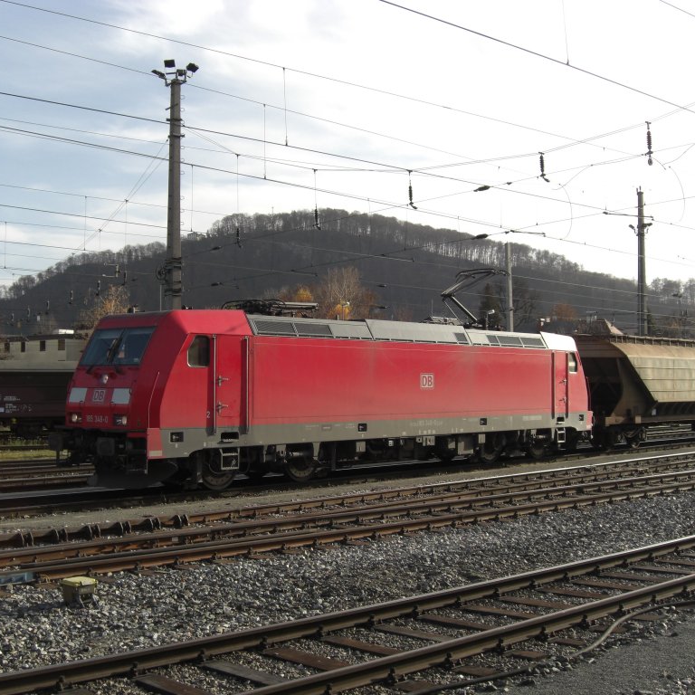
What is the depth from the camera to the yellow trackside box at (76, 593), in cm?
798.0
